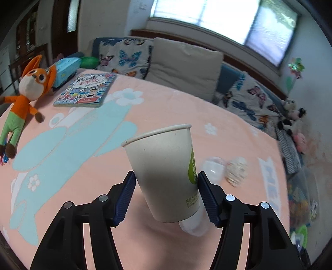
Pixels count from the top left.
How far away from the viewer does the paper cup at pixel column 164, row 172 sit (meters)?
0.09m

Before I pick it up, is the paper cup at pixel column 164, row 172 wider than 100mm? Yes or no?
no

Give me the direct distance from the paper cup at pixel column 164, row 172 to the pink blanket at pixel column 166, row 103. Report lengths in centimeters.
30cm

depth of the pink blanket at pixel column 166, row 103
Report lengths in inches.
14in

